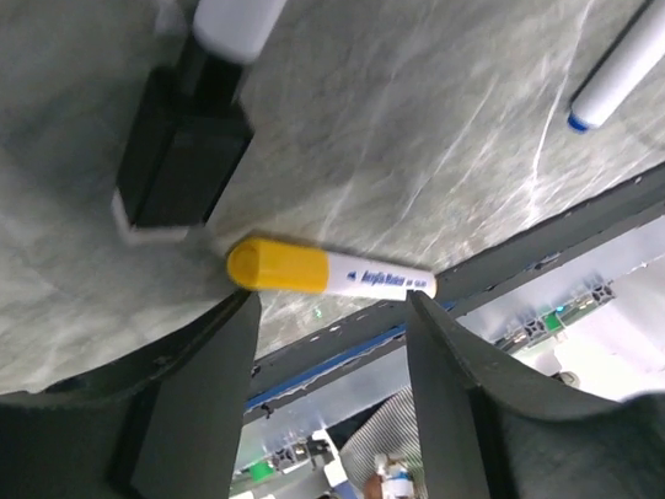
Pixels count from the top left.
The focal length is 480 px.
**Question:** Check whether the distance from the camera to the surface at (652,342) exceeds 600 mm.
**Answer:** yes

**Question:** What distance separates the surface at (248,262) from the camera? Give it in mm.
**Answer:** 122 mm

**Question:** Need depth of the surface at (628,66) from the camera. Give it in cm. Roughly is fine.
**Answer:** 11 cm

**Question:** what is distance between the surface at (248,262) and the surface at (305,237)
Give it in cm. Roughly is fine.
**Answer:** 2 cm

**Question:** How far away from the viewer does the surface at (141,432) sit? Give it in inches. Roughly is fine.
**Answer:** 3 in

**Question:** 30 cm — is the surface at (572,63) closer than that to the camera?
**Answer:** yes

